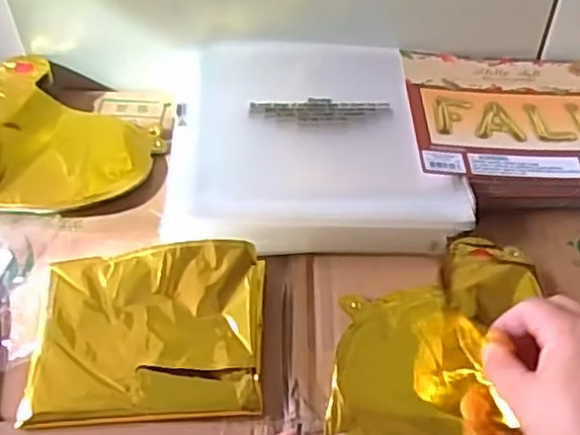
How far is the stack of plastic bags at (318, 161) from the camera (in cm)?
54.4
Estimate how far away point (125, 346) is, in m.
0.427
